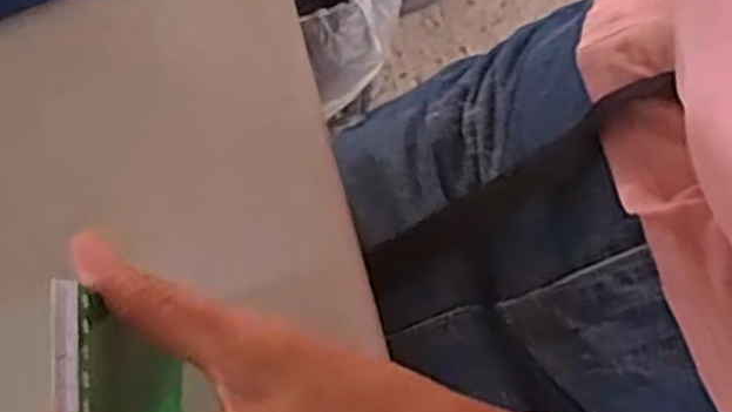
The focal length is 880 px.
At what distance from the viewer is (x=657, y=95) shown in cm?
36.5

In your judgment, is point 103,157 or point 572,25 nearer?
point 103,157

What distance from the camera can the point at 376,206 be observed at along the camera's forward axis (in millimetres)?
491

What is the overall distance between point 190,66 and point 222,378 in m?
0.141

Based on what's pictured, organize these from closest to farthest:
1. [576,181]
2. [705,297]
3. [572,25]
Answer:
[705,297] → [576,181] → [572,25]

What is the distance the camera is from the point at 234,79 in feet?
1.057

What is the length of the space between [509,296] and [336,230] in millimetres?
167

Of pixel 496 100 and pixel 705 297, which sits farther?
pixel 496 100

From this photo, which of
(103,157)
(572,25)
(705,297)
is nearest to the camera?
(103,157)

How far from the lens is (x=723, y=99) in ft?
0.896

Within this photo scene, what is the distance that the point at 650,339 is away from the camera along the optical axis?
0.379 meters

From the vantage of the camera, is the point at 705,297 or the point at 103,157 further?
the point at 705,297

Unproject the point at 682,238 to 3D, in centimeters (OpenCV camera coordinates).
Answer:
(11.7, 1.1, 34.9)

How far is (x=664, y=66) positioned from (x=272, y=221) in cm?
18.1

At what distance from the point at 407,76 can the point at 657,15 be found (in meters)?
0.818

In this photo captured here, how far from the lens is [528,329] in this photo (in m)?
0.441

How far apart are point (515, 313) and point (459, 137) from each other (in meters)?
0.101

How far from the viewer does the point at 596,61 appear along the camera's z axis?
15.68 inches

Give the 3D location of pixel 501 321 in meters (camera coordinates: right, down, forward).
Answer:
(0.066, 0.056, 0.455)

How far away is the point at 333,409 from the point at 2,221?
0.147 meters

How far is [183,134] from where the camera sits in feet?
1.029

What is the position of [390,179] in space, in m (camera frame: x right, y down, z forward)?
(0.013, -0.016, 0.495)

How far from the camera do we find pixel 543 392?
0.444 metres
